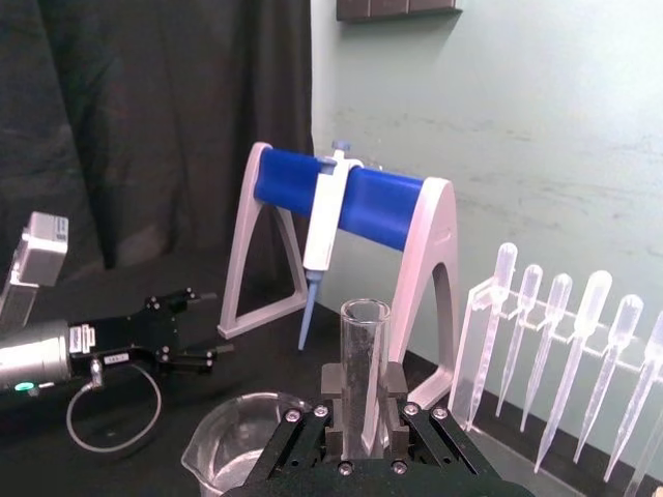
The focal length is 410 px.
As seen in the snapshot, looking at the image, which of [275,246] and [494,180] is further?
[275,246]

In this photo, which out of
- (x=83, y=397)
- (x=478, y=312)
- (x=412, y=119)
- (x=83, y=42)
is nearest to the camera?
(x=478, y=312)

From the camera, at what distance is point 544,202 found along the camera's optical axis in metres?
0.682

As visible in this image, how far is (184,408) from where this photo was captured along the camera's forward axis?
0.477 meters

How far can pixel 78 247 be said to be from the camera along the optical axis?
0.759m

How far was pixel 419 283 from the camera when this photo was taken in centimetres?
37.8

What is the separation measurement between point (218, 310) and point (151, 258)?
0.277m

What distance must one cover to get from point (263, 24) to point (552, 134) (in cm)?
59.0

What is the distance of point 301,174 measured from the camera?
0.495 m

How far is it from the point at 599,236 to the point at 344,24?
0.635 m

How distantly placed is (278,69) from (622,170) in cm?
66.6

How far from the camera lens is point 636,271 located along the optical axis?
0.621 metres

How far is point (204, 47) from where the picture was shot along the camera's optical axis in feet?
2.584

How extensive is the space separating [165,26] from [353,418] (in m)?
0.810

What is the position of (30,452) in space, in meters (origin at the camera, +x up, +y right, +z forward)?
(-0.208, -0.306, 0.412)

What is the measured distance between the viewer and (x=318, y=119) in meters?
0.982

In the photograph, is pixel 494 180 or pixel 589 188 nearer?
pixel 589 188

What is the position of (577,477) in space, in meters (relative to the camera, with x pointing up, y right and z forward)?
(-0.230, 0.247, 0.406)

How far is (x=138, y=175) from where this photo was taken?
2.597 feet

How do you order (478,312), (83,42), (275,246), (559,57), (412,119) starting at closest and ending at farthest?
1. (478,312)
2. (559,57)
3. (83,42)
4. (412,119)
5. (275,246)

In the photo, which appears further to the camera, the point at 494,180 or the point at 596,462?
the point at 494,180

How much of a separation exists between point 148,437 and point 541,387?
69.5cm

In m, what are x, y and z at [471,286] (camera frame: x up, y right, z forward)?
(-0.076, 0.287, 0.832)
